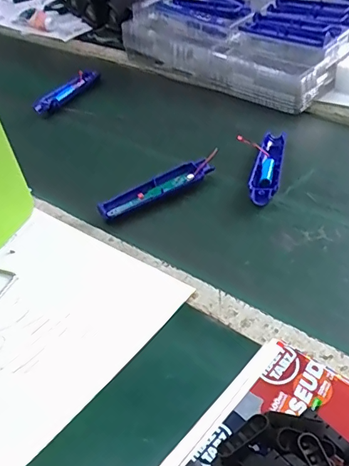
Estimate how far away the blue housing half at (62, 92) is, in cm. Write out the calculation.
Edge pixels: (36, 113), (97, 72)
True span ≈ 13.7 cm
Span in pixels = √((97 − 36)² + (113 − 72)²) = 73 px
Focal length ≈ 470 px
Depth = focal length × true span ÷ span in pixels = 470 × 13.7 ÷ 73 = 88.2 cm
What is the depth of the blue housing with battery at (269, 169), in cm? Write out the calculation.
Edge pixels: (272, 134), (259, 207)
True span ≈ 10.6 cm
Span in pixels = √((272 − 259)² + (207 − 134)²) = 74 px
Depth = focal length × true span ÷ span in pixels = 470 × 10.6 ÷ 74 = 67.3 cm
